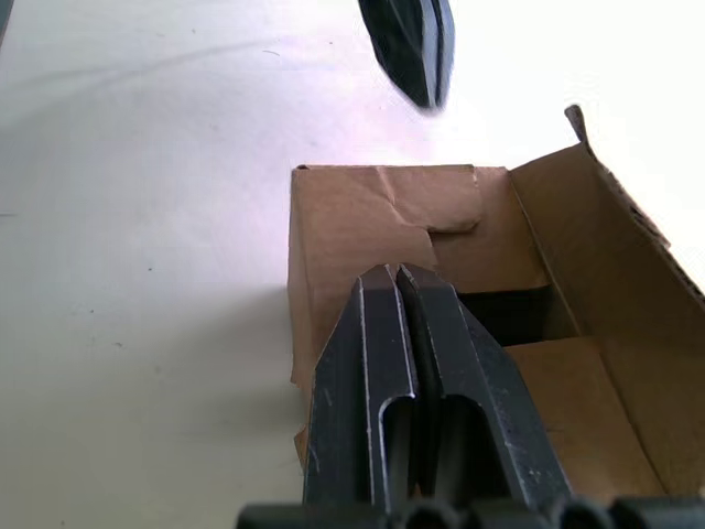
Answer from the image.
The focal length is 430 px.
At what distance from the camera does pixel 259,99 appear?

Pixel 259,99 sits about 0.202 m away.

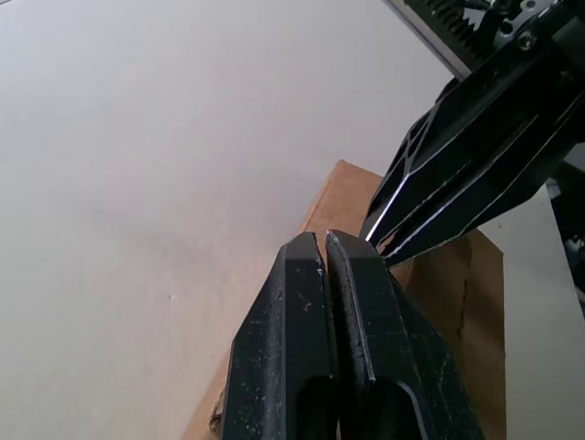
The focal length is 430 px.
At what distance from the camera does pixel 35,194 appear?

Pixel 35,194 sits about 0.164 m away.

